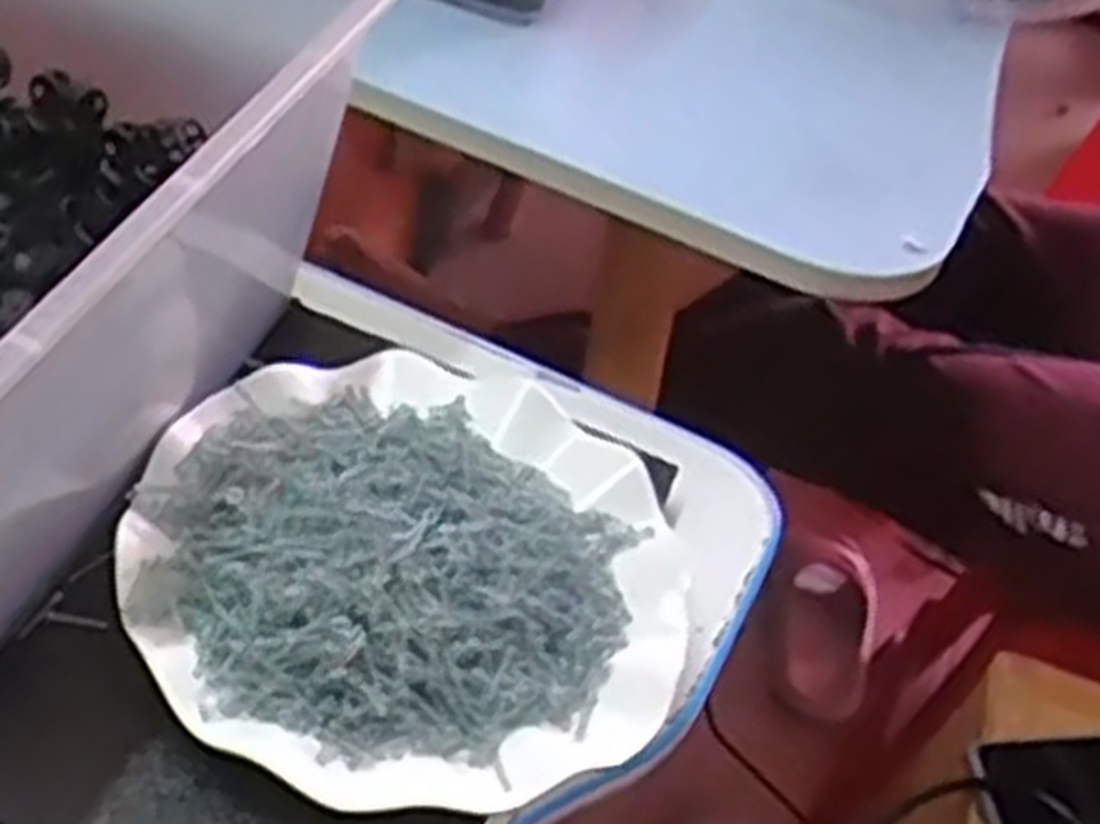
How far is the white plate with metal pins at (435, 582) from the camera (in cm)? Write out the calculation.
Edges: (113, 582), (687, 582)
True span ≈ 18.9 cm
Span in pixels = 687 - 113 = 574 px
Focal length ≈ 1400 px
Depth = focal length * true span / span in pixels = 1400 * 18.9 / 574 = 46.1 cm
